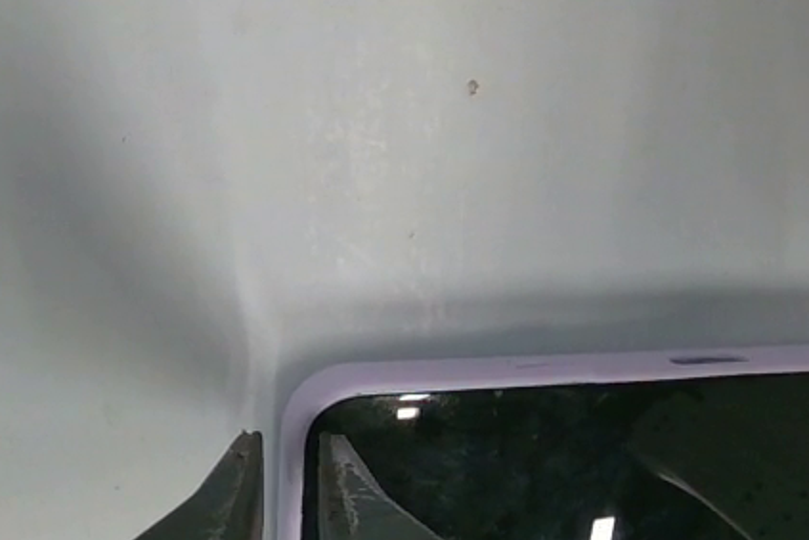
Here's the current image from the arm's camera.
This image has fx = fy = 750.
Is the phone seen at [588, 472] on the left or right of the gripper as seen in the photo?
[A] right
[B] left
[A]
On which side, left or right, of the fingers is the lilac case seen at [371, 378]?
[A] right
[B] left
[A]
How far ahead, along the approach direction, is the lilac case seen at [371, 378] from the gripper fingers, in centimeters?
1.3 cm.
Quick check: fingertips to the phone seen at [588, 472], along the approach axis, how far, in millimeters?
7 mm.
